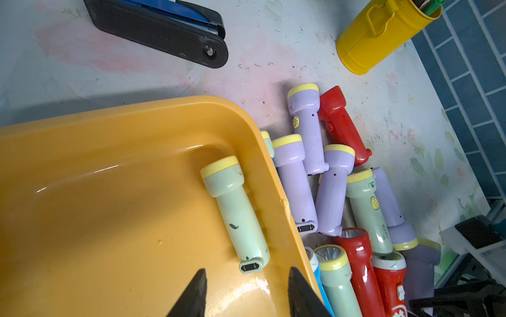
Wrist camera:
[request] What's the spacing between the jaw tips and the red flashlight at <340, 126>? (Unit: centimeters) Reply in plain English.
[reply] Distance from the claw tips to the red flashlight at <340, 126> is estimated at 25.7cm.
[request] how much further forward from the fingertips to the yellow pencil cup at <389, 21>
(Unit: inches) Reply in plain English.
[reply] The forward distance from the fingertips along the approach axis to the yellow pencil cup at <389, 21> is 10.7in.
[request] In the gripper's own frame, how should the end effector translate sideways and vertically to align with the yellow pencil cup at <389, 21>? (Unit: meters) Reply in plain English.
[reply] To line the gripper up with the yellow pencil cup at <389, 21> in its own frame, it should move 0.215m right and 0.154m up.
